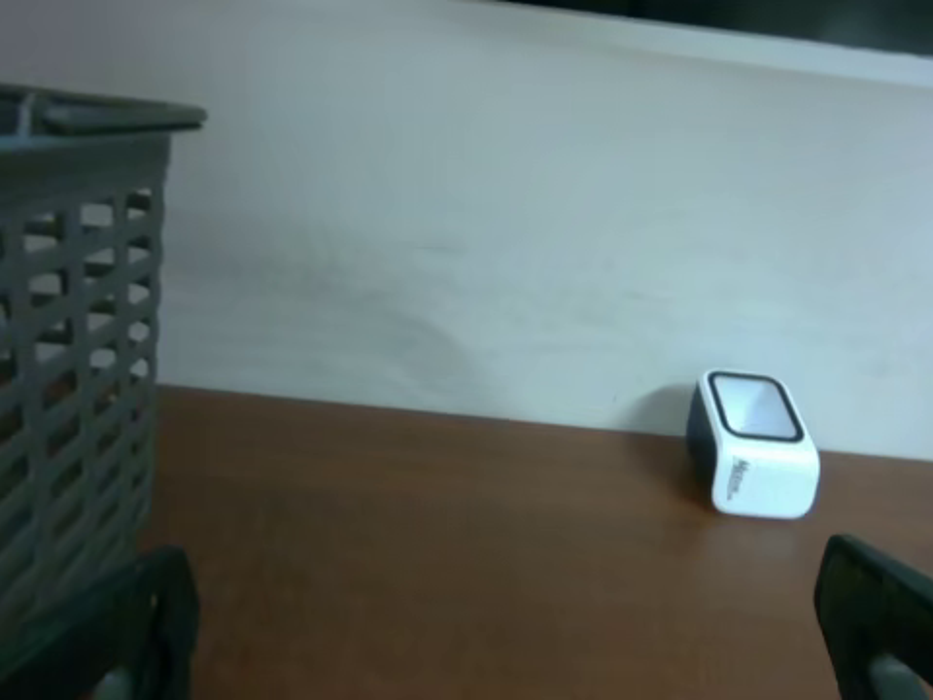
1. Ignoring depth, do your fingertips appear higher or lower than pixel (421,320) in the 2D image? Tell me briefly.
In the 2D image, the fingertips appear lower than pixel (421,320).
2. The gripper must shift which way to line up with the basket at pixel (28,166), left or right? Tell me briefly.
Left.
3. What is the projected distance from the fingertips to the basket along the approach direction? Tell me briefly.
14 centimeters along the approach axis.
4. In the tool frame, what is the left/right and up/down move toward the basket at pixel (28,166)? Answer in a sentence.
The gripper should go 16 centimeters left and 4 centimeters up.
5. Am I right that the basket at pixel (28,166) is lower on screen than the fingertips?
No.
